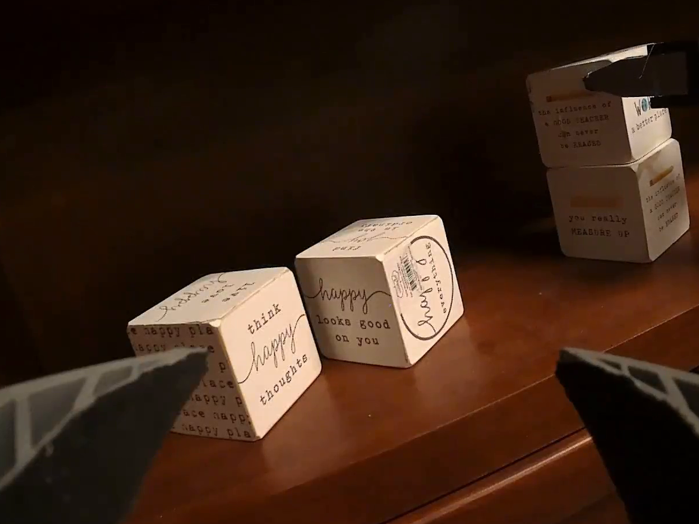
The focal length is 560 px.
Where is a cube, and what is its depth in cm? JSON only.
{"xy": [248, 317], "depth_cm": 31.6}
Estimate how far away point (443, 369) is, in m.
0.33
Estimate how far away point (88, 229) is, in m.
0.49
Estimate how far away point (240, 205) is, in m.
0.53
